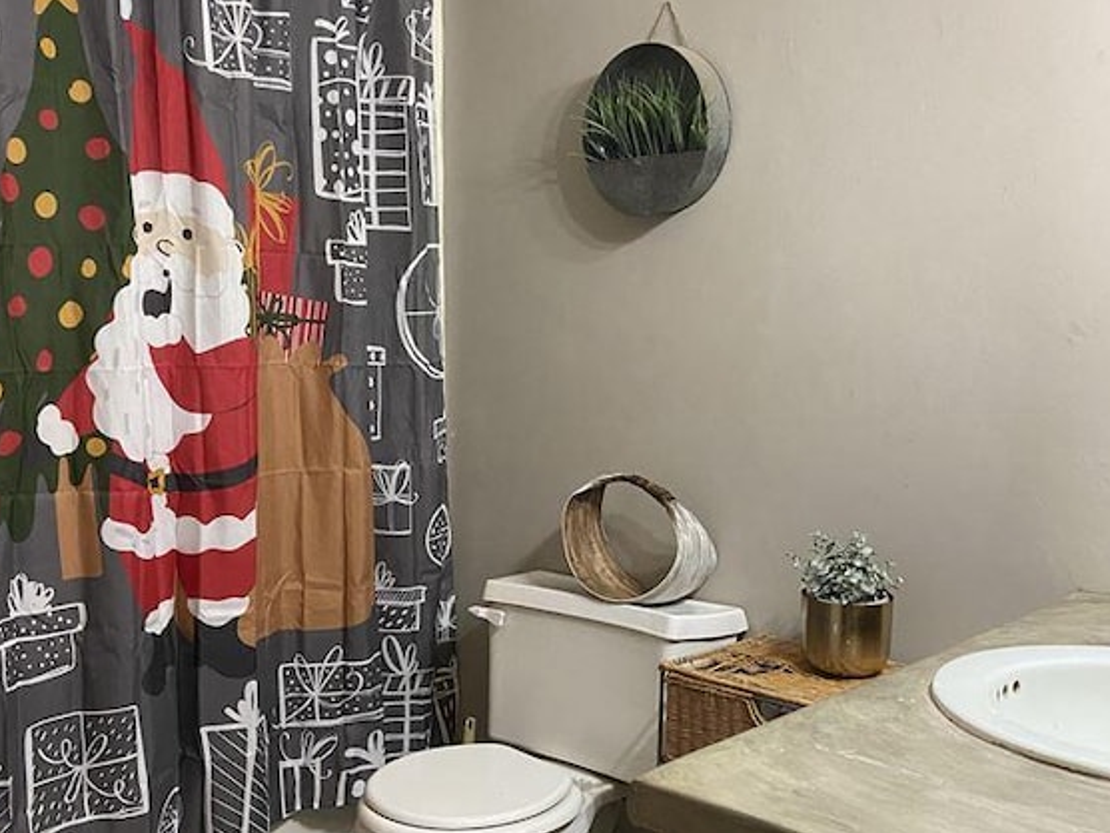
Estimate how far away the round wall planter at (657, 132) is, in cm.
250.4
